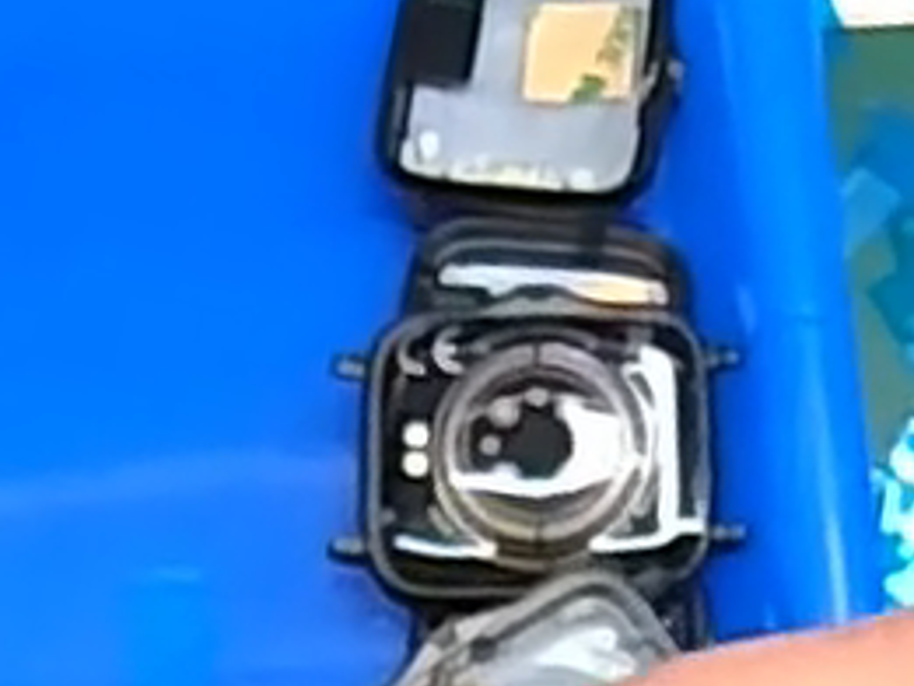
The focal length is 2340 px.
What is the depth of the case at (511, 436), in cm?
28.7
